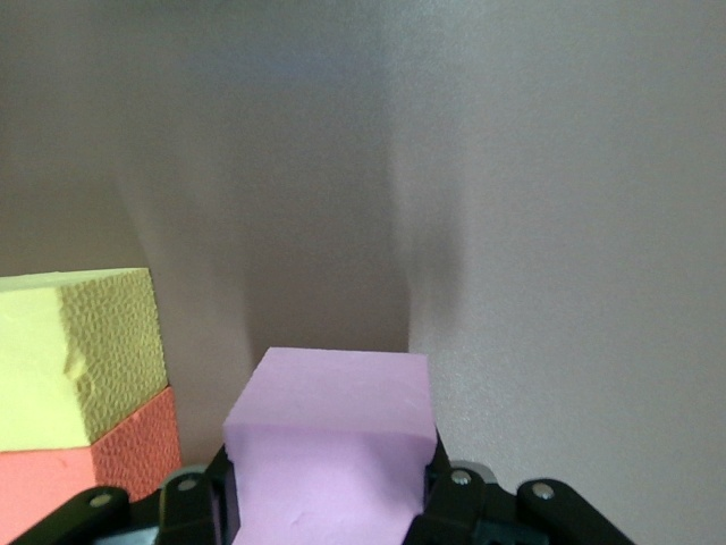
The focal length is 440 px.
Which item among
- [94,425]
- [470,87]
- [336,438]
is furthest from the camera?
[470,87]

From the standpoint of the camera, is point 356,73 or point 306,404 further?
point 356,73

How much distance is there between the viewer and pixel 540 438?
205 millimetres

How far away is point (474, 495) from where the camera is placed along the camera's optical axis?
0.349 ft

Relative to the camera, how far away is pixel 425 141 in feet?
0.625

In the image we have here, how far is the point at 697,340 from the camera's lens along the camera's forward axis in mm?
195

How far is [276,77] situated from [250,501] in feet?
0.539

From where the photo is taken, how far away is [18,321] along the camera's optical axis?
149mm

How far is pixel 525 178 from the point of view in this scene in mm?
190

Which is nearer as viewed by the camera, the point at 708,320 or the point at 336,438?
the point at 336,438

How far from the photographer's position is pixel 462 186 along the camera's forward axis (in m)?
0.192

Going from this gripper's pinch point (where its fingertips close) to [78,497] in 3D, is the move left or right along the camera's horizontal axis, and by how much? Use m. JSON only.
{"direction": "left", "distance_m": 0.058}

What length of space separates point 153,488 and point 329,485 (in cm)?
11.3

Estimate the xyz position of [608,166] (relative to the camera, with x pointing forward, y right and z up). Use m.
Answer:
(0.187, 0.104, 0.046)

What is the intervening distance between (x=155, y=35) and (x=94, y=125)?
4.9 cm

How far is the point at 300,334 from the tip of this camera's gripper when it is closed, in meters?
0.055

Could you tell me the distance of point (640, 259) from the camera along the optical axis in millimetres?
192

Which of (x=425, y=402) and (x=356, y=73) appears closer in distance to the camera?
(x=425, y=402)

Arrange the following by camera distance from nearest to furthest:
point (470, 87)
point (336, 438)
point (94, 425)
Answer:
point (336, 438) < point (94, 425) < point (470, 87)

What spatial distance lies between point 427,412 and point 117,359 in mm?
127

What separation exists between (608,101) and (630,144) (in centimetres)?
2.0

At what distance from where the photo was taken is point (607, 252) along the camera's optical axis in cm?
19.2

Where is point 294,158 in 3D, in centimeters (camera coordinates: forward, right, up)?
(19.4, -3.2, 5.1)

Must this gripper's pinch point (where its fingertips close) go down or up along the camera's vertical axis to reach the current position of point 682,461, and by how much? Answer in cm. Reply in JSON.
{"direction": "down", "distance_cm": 2.7}

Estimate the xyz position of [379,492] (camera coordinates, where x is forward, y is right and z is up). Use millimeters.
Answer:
(123, 4, -61)

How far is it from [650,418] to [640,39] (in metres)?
0.166

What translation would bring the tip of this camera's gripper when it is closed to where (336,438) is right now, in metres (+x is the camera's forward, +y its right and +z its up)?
(-0.043, 0.003, 0.015)
